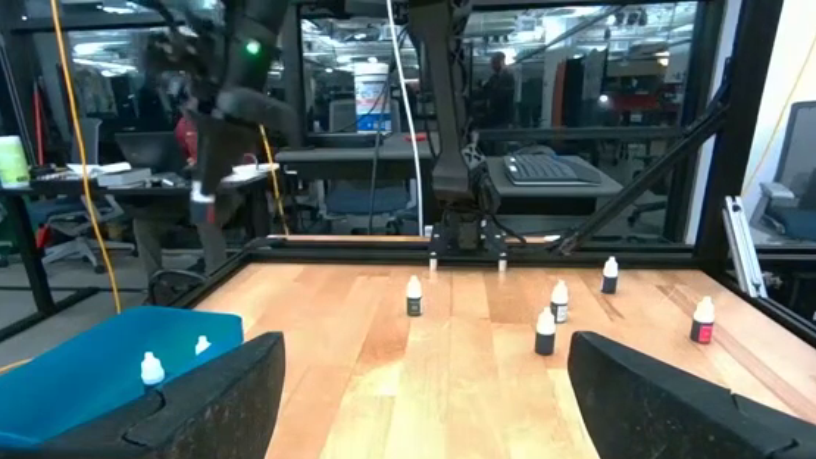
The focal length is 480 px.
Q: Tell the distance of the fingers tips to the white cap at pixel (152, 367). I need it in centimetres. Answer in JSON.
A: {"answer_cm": 37.5}
